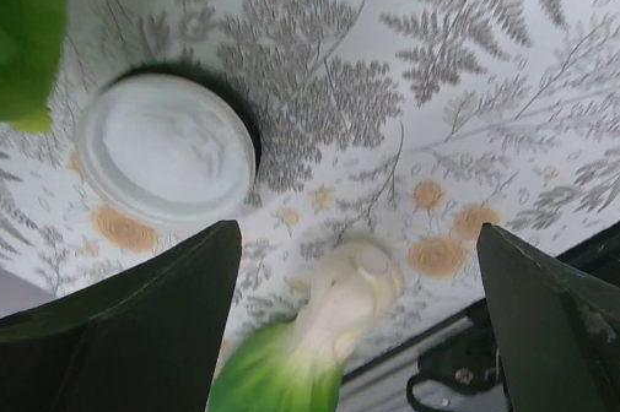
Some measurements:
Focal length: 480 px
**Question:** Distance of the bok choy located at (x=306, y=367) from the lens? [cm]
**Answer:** Maybe 32.7 centimeters.

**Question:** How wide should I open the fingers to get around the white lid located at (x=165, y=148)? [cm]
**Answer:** About 9.3 centimeters across.

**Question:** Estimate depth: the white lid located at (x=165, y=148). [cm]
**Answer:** The camera is 26.2 centimeters from the white lid located at (x=165, y=148).

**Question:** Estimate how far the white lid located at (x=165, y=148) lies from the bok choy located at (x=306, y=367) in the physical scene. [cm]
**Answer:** It comes to 17.4 centimeters.

